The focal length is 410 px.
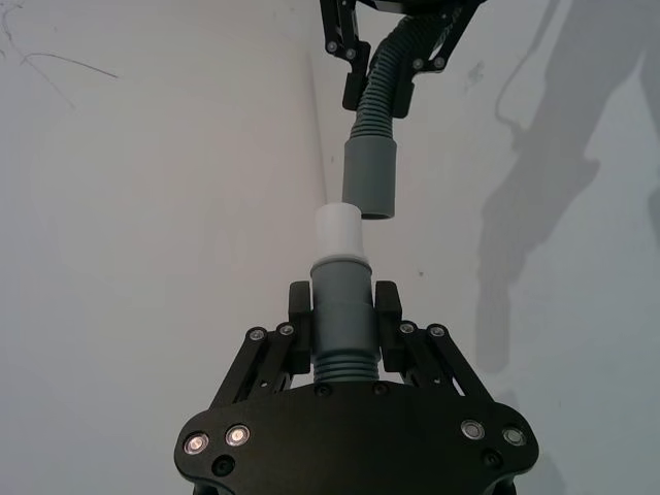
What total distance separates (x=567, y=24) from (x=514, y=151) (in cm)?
8.9

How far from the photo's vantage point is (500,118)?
30.9cm

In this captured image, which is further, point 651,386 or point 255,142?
point 255,142

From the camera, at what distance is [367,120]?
0.593 ft

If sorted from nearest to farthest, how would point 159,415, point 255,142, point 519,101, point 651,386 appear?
1. point 651,386
2. point 519,101
3. point 159,415
4. point 255,142

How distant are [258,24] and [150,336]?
491 millimetres

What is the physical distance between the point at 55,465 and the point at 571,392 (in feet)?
1.374

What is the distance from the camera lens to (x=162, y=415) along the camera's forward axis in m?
0.409

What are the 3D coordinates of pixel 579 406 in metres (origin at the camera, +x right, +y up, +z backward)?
(0.133, -0.084, -0.214)

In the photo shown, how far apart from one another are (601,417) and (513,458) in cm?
15.5

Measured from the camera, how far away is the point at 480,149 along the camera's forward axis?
0.320 metres

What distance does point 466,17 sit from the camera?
0.560 feet

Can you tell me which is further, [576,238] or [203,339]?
[203,339]

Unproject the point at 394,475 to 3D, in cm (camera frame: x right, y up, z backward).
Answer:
(1.4, -4.7, -8.4)

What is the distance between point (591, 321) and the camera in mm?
220

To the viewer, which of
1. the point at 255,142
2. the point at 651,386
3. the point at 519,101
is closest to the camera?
the point at 651,386

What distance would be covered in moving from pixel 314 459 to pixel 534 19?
339mm

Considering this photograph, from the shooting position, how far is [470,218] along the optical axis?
0.316 m

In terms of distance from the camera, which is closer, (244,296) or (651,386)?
(651,386)

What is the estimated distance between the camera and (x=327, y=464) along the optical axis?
8.7 centimetres

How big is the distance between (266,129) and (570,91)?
409 millimetres

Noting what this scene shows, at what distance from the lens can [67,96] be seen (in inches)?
18.65

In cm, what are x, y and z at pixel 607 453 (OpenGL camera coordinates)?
(13.7, -10.0, -19.7)
